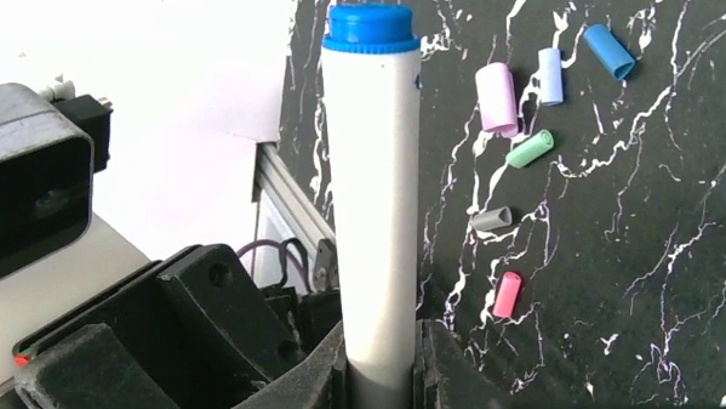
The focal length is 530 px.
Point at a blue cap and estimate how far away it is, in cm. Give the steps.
Location: (372, 26)
Edge pixels: (330, 29), (411, 29)
Apparent size = 411 - 330 = 81 px
True size: about 1.1 cm
Distance = focal length * true size / apparent size = 530 * 1.1 / 81 = 7.2 cm
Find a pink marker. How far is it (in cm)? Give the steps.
Location: (512, 280)
Edge pixels: (500, 317), (514, 272)
Apparent size = sqrt((514 - 500)^2 + (317 - 272)^2) = 47 px
True size: about 3.4 cm
Distance = focal length * true size / apparent size = 530 * 3.4 / 47 = 38.3 cm
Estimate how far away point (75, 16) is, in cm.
51.7
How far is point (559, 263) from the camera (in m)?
0.33
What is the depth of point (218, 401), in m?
0.17
